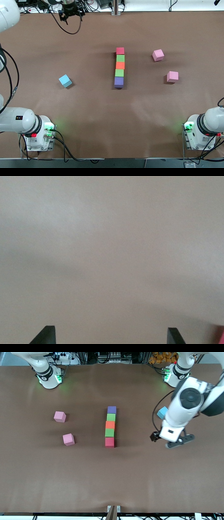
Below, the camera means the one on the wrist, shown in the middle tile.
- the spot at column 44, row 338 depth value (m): 0.132
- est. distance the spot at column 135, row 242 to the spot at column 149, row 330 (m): 0.211
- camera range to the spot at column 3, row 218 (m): 0.458
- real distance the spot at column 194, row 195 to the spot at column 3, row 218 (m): 0.441
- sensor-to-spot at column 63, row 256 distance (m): 0.450
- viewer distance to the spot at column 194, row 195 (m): 0.411
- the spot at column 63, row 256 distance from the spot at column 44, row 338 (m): 0.330
